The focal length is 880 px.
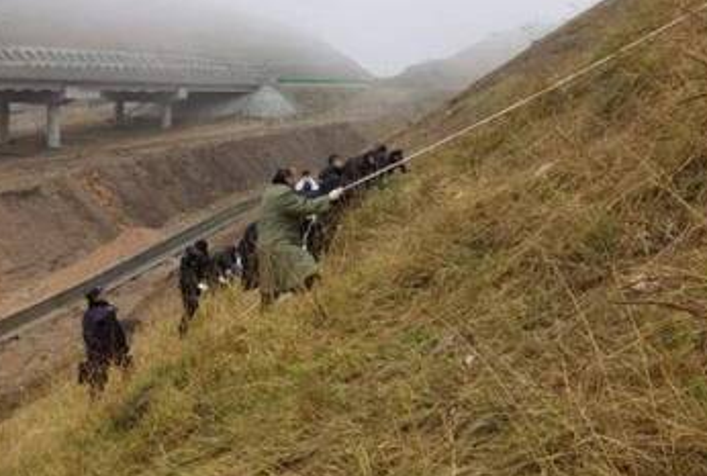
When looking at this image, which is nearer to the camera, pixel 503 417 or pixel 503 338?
pixel 503 417

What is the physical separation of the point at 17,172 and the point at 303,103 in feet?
137

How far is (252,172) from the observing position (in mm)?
52558

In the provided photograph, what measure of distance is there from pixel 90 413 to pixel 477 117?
46.6ft

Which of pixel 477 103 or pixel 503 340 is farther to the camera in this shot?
pixel 477 103

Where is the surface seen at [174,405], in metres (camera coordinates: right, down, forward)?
(-1.04, 0.97, 5.12)

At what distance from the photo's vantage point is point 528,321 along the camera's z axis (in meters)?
4.09

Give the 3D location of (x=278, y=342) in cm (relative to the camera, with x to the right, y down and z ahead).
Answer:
(-44, 61, 519)

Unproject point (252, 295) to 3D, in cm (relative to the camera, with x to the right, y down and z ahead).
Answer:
(-94, 52, 810)

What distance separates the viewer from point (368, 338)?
4757 mm

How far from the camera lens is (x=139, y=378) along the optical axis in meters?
6.27

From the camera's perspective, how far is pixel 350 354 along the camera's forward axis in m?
4.56

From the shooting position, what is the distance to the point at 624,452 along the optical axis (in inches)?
112

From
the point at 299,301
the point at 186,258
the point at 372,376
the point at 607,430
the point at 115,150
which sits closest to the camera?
the point at 607,430

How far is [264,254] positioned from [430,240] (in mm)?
1812

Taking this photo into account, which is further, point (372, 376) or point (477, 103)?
point (477, 103)

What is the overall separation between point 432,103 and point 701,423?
247ft

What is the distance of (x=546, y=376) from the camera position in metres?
3.49

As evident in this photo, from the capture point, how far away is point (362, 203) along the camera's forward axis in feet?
32.6

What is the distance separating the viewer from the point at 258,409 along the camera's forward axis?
4508mm

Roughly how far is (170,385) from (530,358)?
8.84ft

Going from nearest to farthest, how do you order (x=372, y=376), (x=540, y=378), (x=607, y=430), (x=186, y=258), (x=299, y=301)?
(x=607, y=430)
(x=540, y=378)
(x=372, y=376)
(x=299, y=301)
(x=186, y=258)

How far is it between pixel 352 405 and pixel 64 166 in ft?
133
